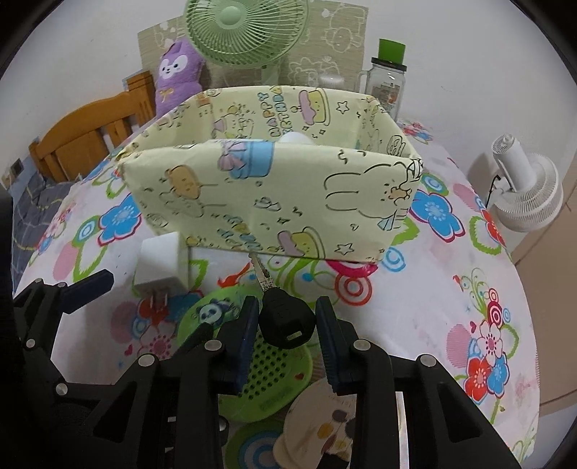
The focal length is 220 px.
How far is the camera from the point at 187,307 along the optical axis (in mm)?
151

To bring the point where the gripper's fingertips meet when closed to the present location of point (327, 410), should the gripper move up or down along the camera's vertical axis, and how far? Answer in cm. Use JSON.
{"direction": "down", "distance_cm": 5.8}

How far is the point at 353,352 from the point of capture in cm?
7.1

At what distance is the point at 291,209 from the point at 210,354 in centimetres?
9.0

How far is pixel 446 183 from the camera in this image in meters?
0.26

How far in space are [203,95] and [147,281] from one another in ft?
0.67

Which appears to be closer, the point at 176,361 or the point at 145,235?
the point at 176,361

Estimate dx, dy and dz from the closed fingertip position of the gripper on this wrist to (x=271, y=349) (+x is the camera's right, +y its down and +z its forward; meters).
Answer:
(-0.011, 0.027, -0.002)

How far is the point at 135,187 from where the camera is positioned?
11.9 centimetres

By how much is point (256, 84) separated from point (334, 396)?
1.993 ft

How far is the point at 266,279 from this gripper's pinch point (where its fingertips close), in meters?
0.03

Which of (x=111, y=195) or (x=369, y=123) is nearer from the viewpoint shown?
(x=369, y=123)

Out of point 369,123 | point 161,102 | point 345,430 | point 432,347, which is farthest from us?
point 161,102

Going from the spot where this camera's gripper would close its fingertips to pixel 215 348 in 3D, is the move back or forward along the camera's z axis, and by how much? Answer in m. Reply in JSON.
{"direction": "back", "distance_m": 0.057}

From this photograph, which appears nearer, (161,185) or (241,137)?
(161,185)

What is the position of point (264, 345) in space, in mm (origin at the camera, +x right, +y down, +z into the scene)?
(-14, 62, 129)

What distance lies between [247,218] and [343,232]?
2.46 inches

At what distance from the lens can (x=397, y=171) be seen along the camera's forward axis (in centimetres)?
10.0

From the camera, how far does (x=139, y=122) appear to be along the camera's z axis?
47.6 centimetres

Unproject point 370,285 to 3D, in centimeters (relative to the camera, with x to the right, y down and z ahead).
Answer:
(6.5, 2.9, 16.3)

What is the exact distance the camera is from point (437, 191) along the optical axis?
24.0cm

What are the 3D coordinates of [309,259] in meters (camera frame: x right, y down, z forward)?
(0.018, 0.010, 0.178)

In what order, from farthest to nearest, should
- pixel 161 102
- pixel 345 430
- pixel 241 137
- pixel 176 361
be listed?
1. pixel 161 102
2. pixel 241 137
3. pixel 345 430
4. pixel 176 361

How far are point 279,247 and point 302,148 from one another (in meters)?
0.08

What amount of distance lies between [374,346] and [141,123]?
0.74 m

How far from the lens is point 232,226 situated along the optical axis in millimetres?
148

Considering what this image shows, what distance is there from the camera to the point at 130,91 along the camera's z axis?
0.39 metres
